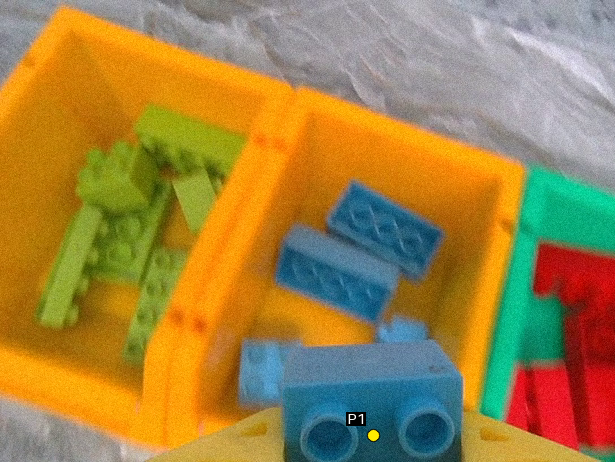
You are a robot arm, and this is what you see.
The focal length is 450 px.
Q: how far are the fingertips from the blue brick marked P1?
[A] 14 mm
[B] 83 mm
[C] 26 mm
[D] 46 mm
C
